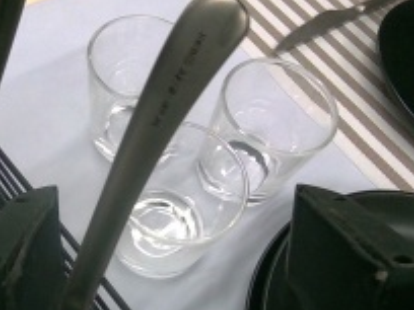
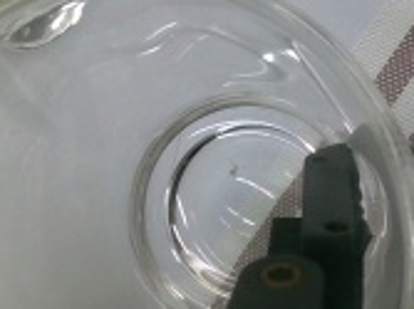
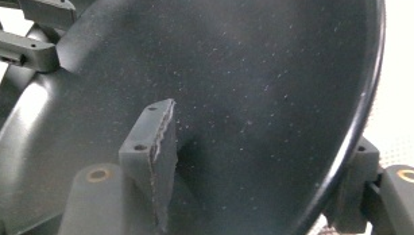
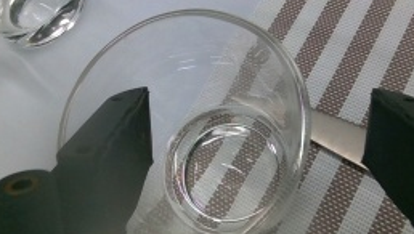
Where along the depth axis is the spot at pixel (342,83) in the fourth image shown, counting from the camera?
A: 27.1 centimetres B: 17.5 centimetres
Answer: B
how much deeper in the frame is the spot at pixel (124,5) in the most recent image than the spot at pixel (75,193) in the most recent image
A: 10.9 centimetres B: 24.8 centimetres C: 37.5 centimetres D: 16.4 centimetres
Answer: D
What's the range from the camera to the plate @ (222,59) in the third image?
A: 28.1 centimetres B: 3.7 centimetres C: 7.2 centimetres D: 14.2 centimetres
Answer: D
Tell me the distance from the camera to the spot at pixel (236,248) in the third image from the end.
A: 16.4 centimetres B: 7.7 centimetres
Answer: A
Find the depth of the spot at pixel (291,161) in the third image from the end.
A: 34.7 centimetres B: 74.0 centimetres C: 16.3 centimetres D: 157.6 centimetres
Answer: C
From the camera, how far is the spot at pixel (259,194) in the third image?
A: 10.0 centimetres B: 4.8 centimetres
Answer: A
